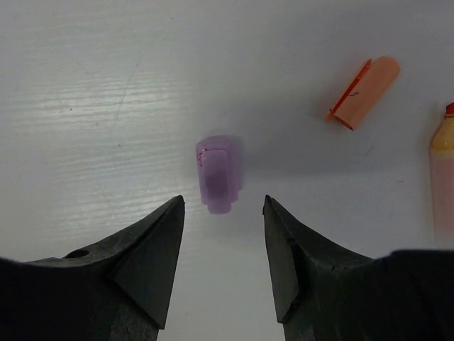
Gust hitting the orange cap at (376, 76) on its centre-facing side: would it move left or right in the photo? right
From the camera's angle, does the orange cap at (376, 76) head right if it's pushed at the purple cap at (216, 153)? no
